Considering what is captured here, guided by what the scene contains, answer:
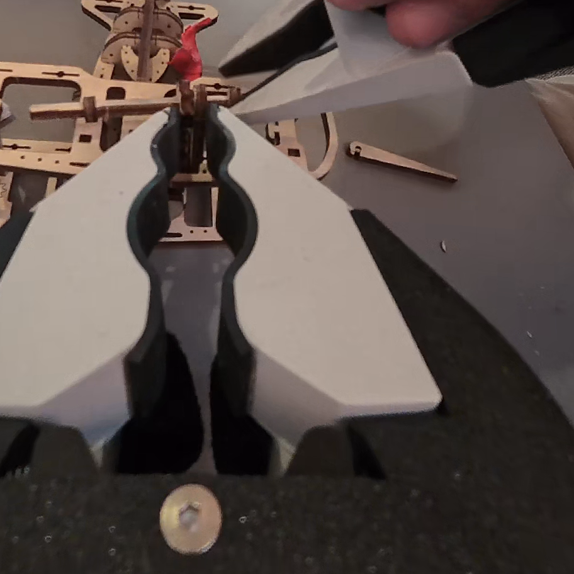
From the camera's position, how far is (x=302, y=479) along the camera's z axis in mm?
61

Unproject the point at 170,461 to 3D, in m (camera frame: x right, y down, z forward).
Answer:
(-0.037, 0.049, 0.164)

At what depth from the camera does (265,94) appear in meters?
0.137

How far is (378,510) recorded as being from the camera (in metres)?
0.059

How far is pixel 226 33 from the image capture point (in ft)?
0.793

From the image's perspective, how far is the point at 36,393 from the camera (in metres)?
0.065

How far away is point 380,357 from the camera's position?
7.7cm

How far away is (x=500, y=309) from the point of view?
0.751ft

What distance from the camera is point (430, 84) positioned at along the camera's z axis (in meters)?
0.118

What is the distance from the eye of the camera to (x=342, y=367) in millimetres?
75

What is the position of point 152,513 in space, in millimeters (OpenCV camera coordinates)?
(-14, 21, 55)

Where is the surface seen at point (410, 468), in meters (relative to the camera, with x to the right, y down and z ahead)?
(0.013, 0.019, 0.067)
